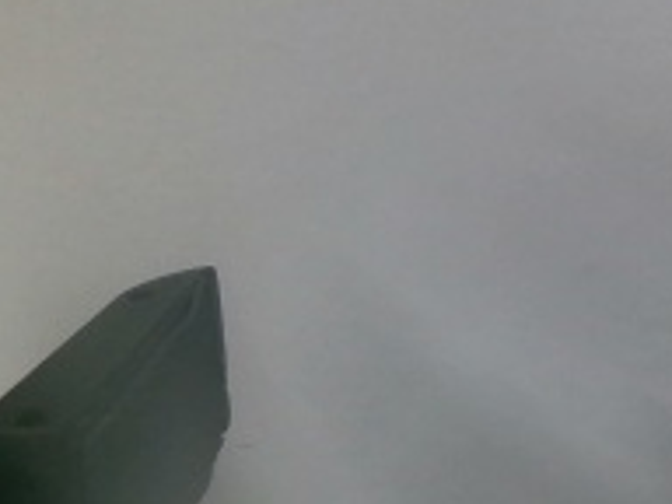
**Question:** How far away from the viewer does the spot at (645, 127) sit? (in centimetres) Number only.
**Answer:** 15.6

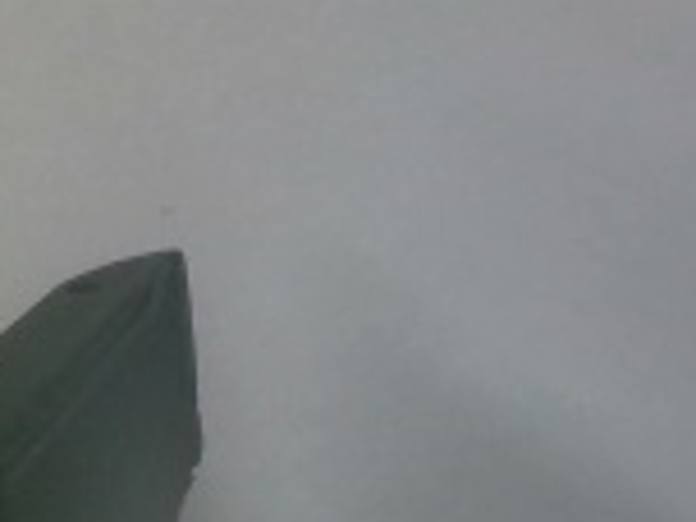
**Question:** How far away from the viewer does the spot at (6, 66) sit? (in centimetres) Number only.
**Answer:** 17.5

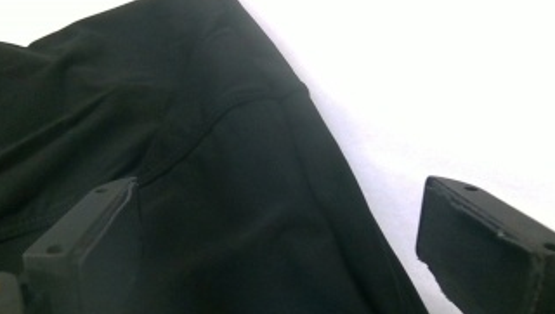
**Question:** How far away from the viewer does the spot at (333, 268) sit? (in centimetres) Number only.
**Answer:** 11.8

